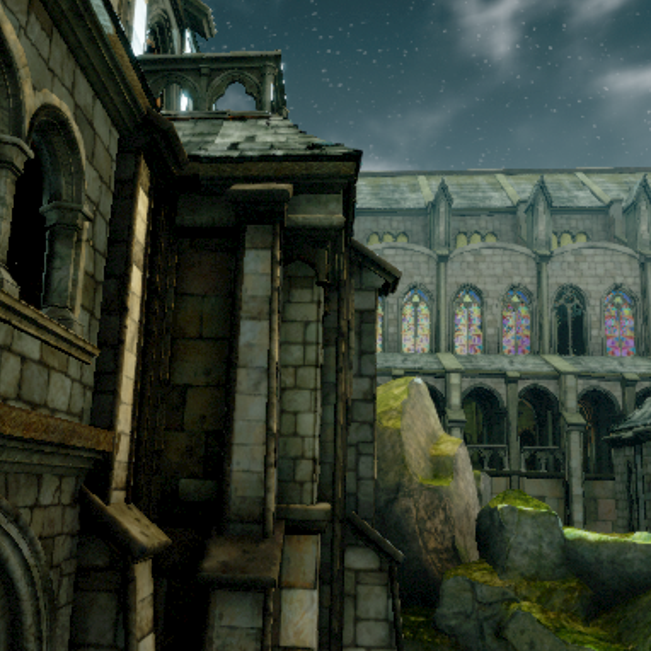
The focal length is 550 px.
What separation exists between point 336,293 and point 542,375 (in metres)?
25.3

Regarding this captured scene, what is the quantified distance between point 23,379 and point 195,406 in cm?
265

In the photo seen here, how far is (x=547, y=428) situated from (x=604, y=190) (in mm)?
20618

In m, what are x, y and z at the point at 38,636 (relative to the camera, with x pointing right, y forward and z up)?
(-2.39, 4.02, -2.58)

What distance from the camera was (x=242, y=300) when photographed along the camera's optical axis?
255 inches

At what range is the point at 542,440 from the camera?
32233 mm

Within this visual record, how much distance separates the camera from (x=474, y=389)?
1209 inches

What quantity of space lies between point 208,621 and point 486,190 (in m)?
42.9

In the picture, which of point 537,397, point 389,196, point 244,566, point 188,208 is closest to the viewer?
point 244,566

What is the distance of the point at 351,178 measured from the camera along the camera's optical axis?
6963 millimetres

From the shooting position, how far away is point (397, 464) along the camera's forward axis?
36.4 feet

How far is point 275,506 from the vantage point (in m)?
5.89

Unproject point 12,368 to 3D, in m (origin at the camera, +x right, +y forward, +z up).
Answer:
(-2.27, 3.76, -0.32)

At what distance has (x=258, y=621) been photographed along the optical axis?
201 inches

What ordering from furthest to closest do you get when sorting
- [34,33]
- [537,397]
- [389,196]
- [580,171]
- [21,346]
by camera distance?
[580,171], [389,196], [537,397], [34,33], [21,346]

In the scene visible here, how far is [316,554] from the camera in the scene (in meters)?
5.90

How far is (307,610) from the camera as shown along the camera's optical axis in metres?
5.72

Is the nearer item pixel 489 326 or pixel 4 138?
pixel 4 138

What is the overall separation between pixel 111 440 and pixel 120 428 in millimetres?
273

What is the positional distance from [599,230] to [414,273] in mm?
13889

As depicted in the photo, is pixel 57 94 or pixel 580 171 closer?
pixel 57 94

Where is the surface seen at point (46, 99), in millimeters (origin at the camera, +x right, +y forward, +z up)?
(-2233, 4464, 1762)

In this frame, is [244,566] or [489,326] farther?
[489,326]
